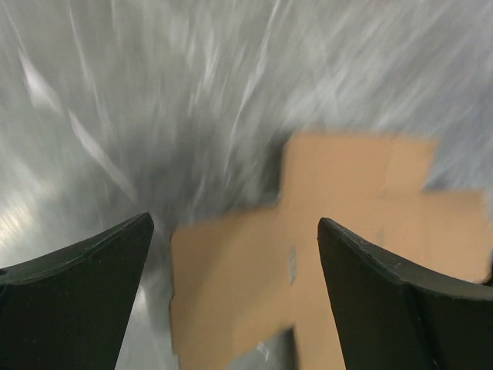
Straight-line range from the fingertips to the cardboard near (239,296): 9.6 centimetres.
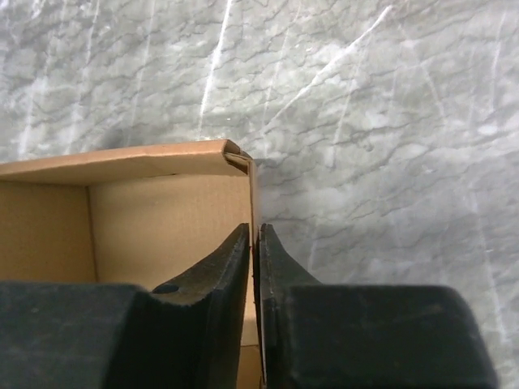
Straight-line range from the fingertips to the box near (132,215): 7.7 centimetres.
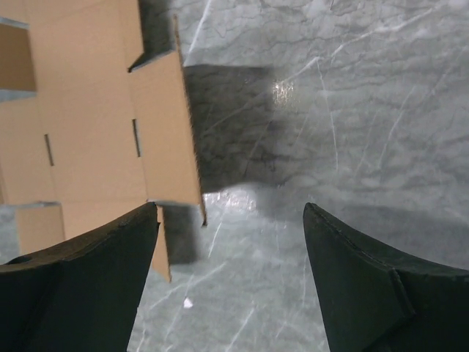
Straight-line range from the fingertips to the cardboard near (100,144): 15.7 centimetres.
